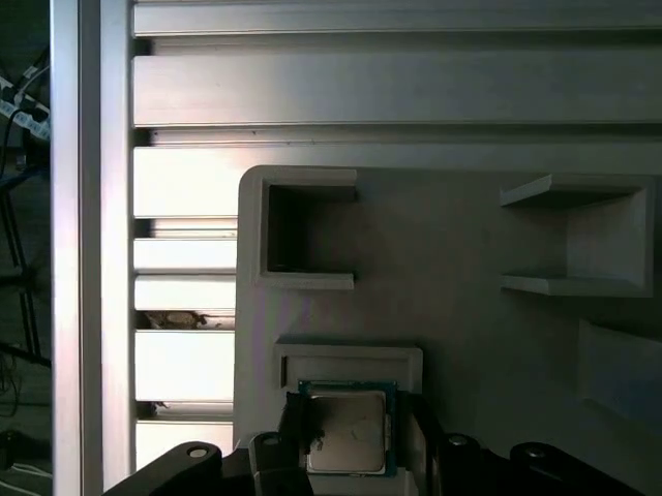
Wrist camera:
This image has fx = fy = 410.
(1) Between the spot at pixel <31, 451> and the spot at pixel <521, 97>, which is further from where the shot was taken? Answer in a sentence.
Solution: It would be the spot at pixel <31, 451>.
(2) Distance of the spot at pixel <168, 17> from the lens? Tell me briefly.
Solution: Roughly 17.7 cm from the viewpoint.
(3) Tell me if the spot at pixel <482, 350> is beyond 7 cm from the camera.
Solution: yes
